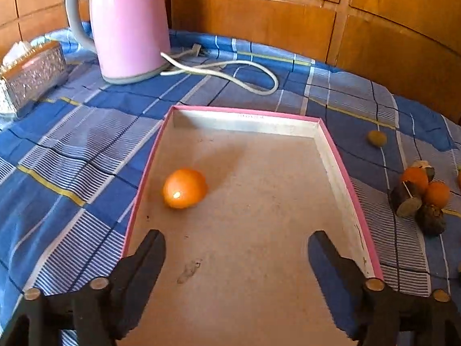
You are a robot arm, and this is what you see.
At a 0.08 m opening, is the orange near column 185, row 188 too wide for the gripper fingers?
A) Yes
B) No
B)
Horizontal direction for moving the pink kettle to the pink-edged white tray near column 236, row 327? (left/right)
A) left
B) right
B)
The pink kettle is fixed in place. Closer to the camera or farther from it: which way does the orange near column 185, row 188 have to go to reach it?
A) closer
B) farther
B)
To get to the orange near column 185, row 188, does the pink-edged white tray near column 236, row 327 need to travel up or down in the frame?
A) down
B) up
B)
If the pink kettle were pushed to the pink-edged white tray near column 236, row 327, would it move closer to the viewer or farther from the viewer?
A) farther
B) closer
B)
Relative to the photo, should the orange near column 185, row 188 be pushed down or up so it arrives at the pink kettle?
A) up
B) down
A)
